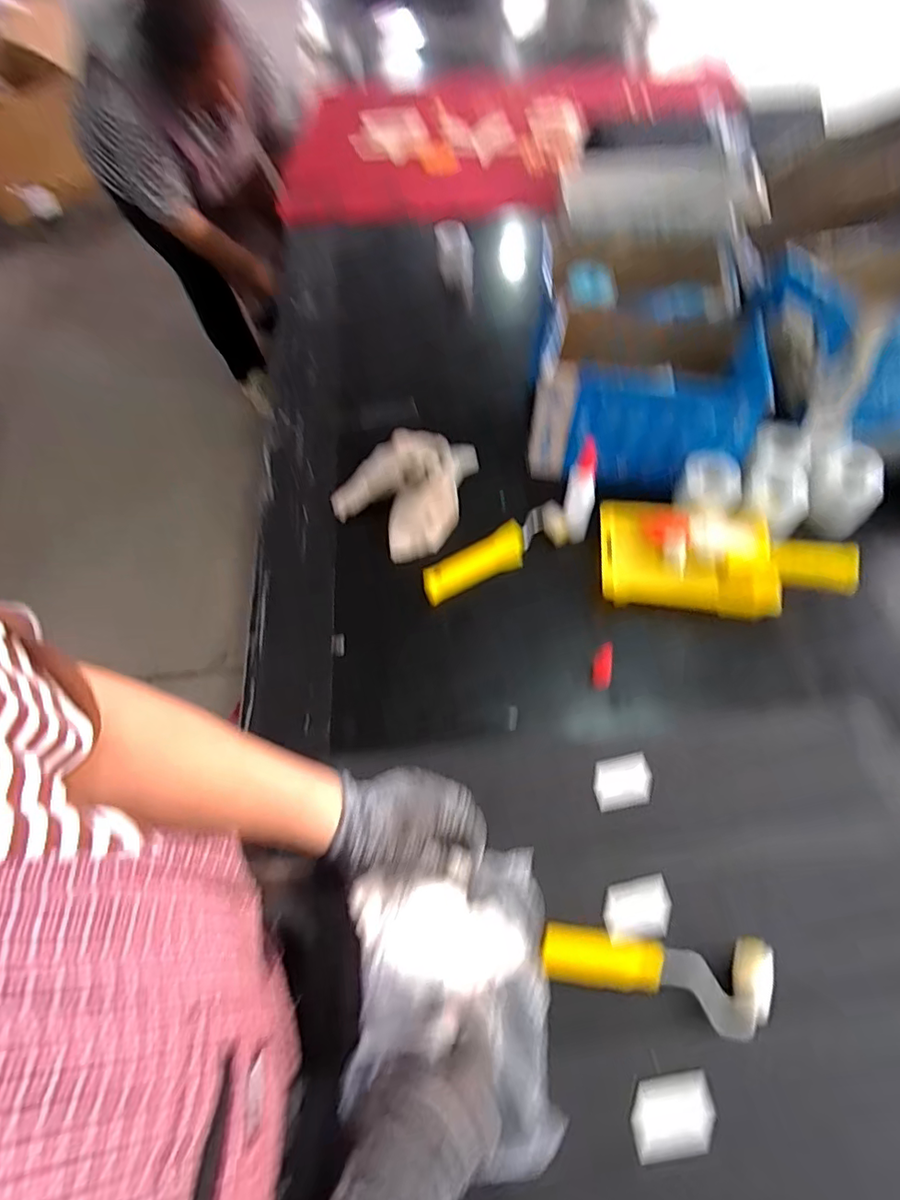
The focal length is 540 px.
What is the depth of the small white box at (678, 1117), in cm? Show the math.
Edge pixels: (631, 1126), (715, 1110)
True span ≈ 6.4 cm
Span in pixels = √((715 − 631)² + (1126 − 1110)²) = 86 px
Depth = focal length × true span / span in pixels = 540 × 6.4 / 86 = 40.2 cm
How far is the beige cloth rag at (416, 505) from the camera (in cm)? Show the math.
Edge pixels: (474, 449), (390, 559)
True span ≈ 19.2 cm
Span in pixels = √((474 − 390)² + (559 − 449)²) = 138 px
Depth = focal length × true span / span in pixels = 540 × 19.2 / 138 = 75.1 cm
